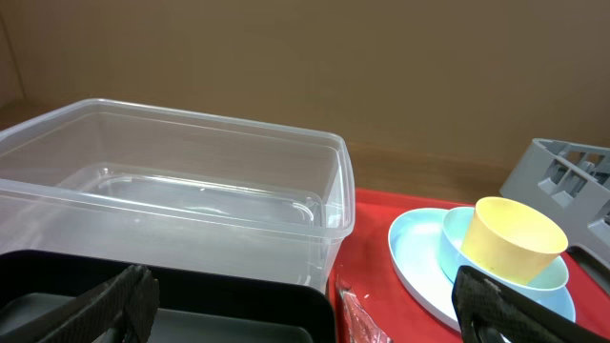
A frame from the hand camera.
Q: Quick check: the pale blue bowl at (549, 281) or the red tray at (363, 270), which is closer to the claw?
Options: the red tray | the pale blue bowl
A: the red tray
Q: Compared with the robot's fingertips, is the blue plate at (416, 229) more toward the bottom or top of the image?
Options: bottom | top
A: top
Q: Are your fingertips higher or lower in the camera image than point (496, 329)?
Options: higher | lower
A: higher
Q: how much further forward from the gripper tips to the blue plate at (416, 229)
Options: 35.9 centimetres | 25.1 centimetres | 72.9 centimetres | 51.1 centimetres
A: 25.1 centimetres
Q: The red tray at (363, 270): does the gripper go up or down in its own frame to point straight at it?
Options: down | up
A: down
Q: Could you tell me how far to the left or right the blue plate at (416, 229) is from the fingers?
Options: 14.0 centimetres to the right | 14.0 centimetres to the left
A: 14.0 centimetres to the right
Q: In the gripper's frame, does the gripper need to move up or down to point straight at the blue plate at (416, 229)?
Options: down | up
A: down
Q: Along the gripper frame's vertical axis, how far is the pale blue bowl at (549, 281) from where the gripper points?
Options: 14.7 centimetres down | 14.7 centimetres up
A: 14.7 centimetres down
